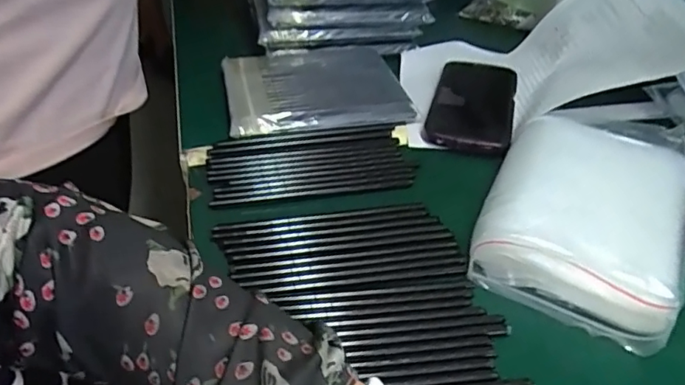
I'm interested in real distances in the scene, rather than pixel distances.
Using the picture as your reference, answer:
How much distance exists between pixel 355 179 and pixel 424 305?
0.485 feet

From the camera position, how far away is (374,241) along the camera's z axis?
0.42 metres

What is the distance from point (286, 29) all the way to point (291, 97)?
0.403 feet

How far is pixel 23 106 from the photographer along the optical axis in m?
0.50

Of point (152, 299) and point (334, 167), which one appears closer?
point (152, 299)

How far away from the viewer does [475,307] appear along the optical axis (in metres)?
0.38

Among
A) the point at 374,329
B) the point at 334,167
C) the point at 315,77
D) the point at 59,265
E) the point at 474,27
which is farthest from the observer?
the point at 474,27

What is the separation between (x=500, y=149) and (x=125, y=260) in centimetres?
37.8

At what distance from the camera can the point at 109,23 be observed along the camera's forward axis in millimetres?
558

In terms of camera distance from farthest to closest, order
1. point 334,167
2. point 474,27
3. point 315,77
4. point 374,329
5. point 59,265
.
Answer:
point 474,27, point 315,77, point 334,167, point 374,329, point 59,265

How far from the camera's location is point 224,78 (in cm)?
59.9

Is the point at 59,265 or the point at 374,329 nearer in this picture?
the point at 59,265

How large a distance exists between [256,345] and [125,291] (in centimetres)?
6.1

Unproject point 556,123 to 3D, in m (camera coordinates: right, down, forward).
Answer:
(0.193, -0.062, 0.513)

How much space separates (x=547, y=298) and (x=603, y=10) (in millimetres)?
393

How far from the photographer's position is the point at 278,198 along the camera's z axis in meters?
0.46

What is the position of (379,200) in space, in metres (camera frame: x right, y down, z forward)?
(0.031, 0.008, 0.465)

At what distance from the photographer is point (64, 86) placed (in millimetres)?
527

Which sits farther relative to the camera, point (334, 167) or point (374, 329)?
point (334, 167)

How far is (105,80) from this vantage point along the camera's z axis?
1.855 ft

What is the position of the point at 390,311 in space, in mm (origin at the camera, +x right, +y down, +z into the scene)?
(32, 82, 372)

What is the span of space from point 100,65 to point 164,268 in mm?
403

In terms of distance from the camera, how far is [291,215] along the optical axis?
0.44 meters
